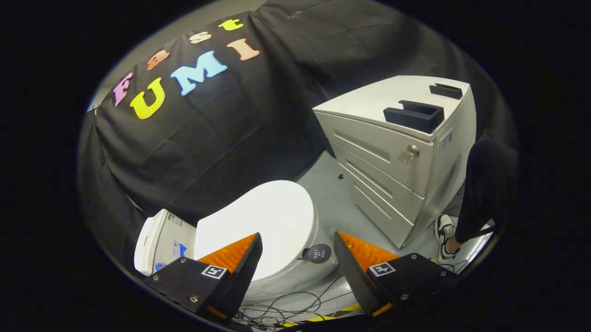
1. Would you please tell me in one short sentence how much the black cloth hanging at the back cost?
I'm afraid the photo can't show what the cloth cost.
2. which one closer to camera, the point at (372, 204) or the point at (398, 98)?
The point at (398, 98)
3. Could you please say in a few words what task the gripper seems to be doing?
Apparently handling the toilet lid
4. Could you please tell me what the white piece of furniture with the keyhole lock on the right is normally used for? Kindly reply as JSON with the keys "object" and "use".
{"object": "drawer cabinet", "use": "storing documents, stationery and other belongings"}
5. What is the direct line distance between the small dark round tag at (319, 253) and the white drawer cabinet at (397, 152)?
209 millimeters
